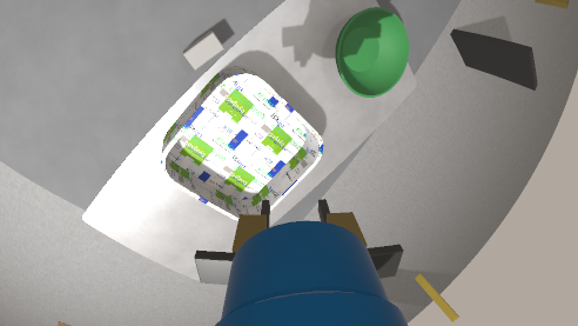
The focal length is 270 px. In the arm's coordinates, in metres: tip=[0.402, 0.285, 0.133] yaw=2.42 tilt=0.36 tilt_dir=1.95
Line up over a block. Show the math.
Block: pixel (203, 50)
Going straight down, the gripper lands at: (242, 117)
Gap right in the picture ≈ -0.039 m
Gap up in the picture ≈ 0.085 m
Picture right, in the arm's axes = (cos(yaw), sin(yaw)) = (cos(2.42), sin(2.42)) = (-0.751, 0.661)
Picture up, in the arm's axes = (-sin(yaw), cos(yaw)) = (-0.661, -0.751)
Move = gap right × picture right + gap up × picture up = -0.039 × (-0.751, 0.661) + 0.085 × (-0.661, -0.751) = (-0.027, -0.090) m
New position = tip + move = (0.402, 0.285) + (-0.027, -0.090) = (0.375, 0.195) m
Length of the move = √((-0.027)² + (-0.090)²) = 0.094 m
Lined up to begin with (within 0.02 m)? 0.094 ≥ 0.02, so no
